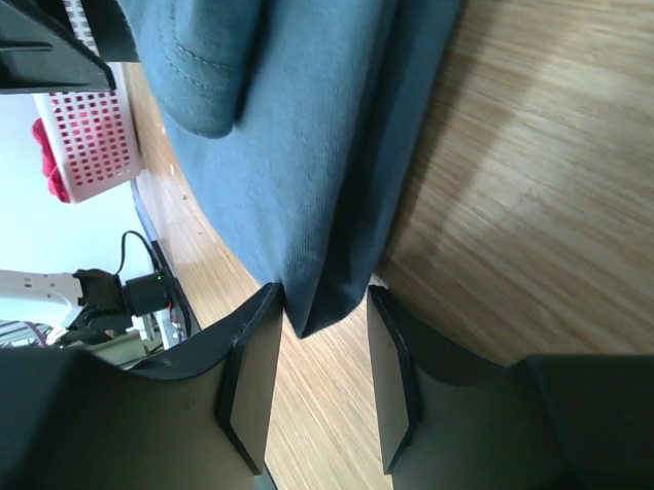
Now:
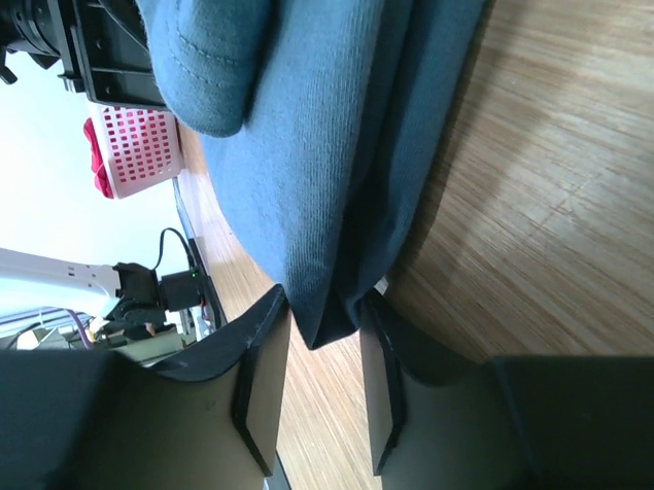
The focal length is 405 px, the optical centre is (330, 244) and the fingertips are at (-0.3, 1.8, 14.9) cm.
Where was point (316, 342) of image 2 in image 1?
[304, 333]
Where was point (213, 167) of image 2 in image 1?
[189, 167]
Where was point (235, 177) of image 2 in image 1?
[224, 176]
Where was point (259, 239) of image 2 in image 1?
[254, 234]
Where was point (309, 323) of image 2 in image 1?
[300, 315]
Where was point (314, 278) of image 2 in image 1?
[307, 270]
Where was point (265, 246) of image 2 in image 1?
[260, 240]
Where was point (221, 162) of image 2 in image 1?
[200, 162]
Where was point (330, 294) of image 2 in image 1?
[319, 285]
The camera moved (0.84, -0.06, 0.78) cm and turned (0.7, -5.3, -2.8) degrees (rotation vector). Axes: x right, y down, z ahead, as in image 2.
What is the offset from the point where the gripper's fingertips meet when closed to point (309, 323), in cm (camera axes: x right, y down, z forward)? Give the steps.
In image 1: (300, 315)
Lens distortion: small
With the camera's turn undone = (300, 315) rotated by (-0.7, 5.3, 2.8) degrees = (334, 319)
Shift in x = 334 − 309 = 25 px
Pixels from centre = 334 − 330 = 4 px
Depth = (focal length × move right − pixels from centre × move ahead) ÷ shift = (405 × 0.84 − 4 × 0.78) ÷ 25 = (340.2 − 3.12) ÷ 25 = 337.08 ÷ 25 = 13.5 cm
Right of the camera = (x − centre x) × depth ÷ focal length = (309 − 330) × 13.5 ÷ 405 = -0.7 cm
Down from the camera = (y − centre y) × depth ÷ focal length = (323 − 244) × 13.5 ÷ 405 = 2.6 cm
From the fingertips = (right, down, depth) − fingertips = (-0.7, 2.6, 13.5) − (-0.3, 1.8, 14.9) = (-0.4, 0.8, -1.4) cm
If I closed now, would that point be between the fingertips? yes
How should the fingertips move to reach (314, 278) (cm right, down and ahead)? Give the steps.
In image 1: (307, 270)
Lens distortion: small
With the camera's turn undone = (307, 270) rotated by (-0.7, 5.3, 2.8) degrees = (343, 275)
Shift in x = 343 − 314 = 29 px
Pixels from centre = 343 − 330 = 13 px
Depth = (focal length × move right − pixels from centre × move ahead) ÷ shift = (405 × 0.84 − 13 × 0.78) ÷ 29 = (340.2 − 10.14) ÷ 29 = 330.06 ÷ 29 = 11.4 cm
Right of the camera = (x − centre x) × depth ÷ focal length = (314 − 330) × 11.4 ÷ 405 = -0.5 cm
Down from the camera = (y − centre y) × depth ÷ focal length = (278 − 244) × 11.4 ÷ 405 = 1.0 cm
From the fingertips = (right, down, depth) − fingertips = (-0.5, 1.0, 11.4) − (-0.3, 1.8, 14.9) = (-0.2, -0.8, -3.5) cm
If I closed now, would that point be between the fingertips? no
